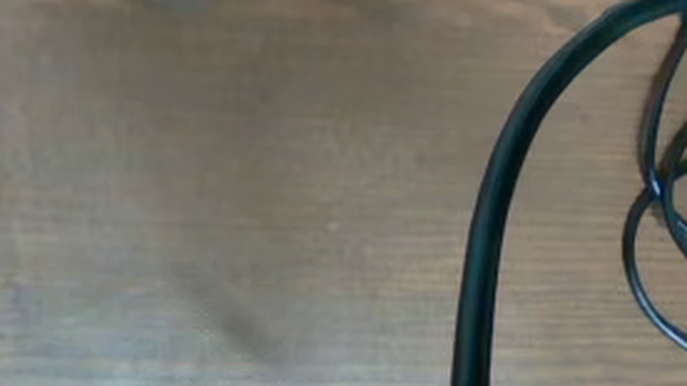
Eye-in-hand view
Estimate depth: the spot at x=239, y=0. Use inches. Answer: Roughly 12.8 inches
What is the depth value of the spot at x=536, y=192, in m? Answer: Roughly 0.328 meters
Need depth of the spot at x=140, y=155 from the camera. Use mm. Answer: Roughly 311 millimeters
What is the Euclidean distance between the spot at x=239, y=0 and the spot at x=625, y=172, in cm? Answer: Roughly 17.2 centimeters
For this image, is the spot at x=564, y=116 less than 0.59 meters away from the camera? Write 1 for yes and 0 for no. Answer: 1
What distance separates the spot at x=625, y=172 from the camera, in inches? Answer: Roughly 13.2 inches
